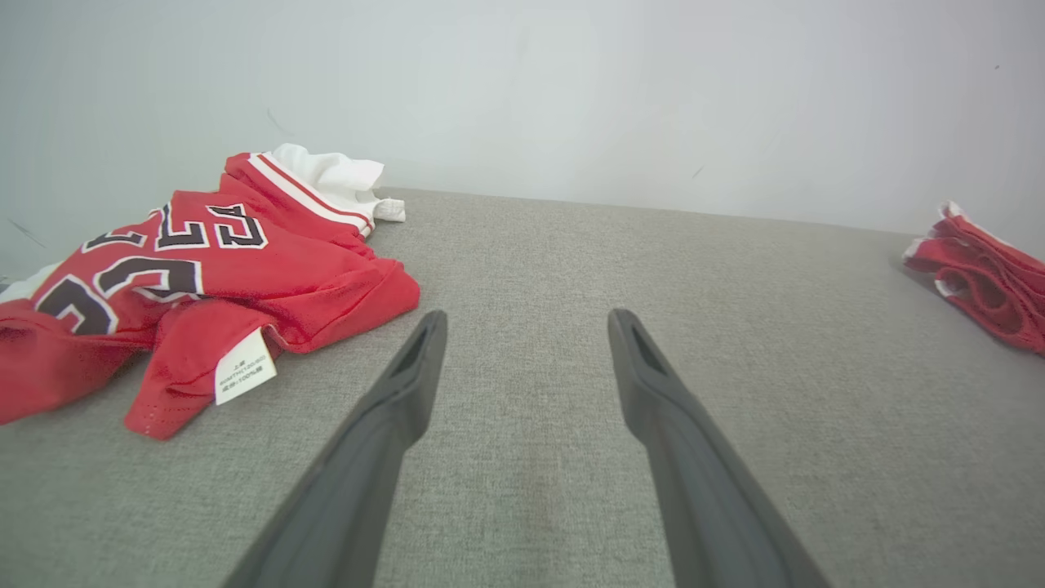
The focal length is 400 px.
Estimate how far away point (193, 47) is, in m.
0.455
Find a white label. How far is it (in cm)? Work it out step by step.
Location: (245, 370)
Endpoints: (215, 380), (268, 351)
Size in the image = √((268 − 215)² + (380 − 351)²) = 60 px
Physical size ≈ 2.7 cm
Distance = focal length × physical size / size in the image = 400 × 2.7 / 60 = 18.0 cm
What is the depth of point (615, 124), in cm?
52.8
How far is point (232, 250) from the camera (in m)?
0.212
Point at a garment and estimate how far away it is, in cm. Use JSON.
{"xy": [245, 258], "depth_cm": 20.8}
